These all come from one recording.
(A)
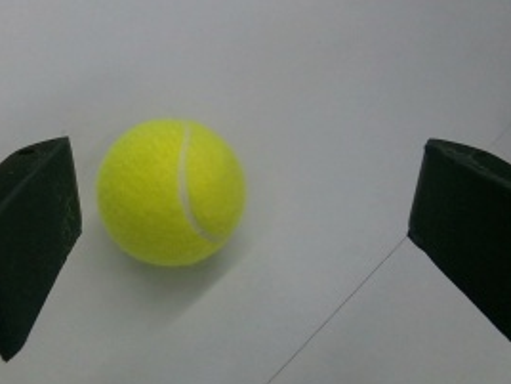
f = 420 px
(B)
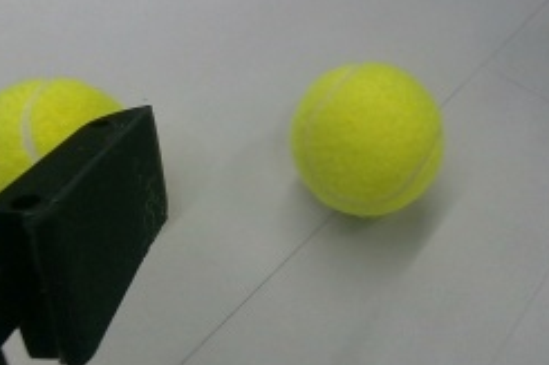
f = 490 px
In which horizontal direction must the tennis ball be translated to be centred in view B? Left
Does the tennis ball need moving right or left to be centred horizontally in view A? Right
